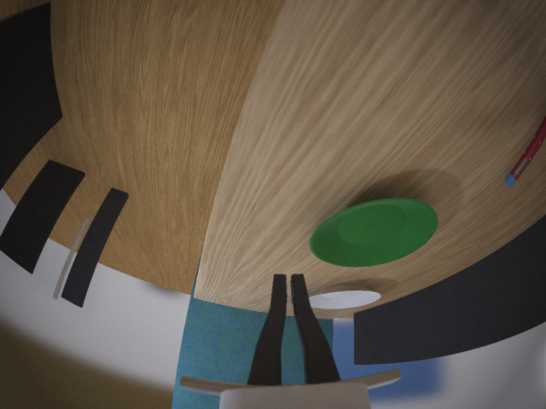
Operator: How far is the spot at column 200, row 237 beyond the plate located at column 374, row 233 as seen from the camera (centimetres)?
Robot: Relative to the plate located at column 374, row 233, the spot at column 200, row 237 is further back by 162.6 cm.
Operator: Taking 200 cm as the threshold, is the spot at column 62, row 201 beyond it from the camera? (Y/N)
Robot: N
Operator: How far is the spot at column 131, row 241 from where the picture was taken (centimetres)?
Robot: The z-distance from the camera to the spot at column 131, row 241 is 218.9 cm.
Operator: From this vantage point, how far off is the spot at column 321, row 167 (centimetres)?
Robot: Looking through the camera, the spot at column 321, row 167 is about 17.5 cm away.
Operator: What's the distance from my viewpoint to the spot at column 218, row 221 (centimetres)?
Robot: As far as I can tell, the spot at column 218, row 221 is 25.3 cm from the camera.
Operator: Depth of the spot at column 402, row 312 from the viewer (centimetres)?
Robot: The estimated depth of the spot at column 402, row 312 from the camera is 61.1 cm.
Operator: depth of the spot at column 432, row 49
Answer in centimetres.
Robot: Along the camera's viewing axis, the spot at column 432, row 49 is 8.4 cm out.
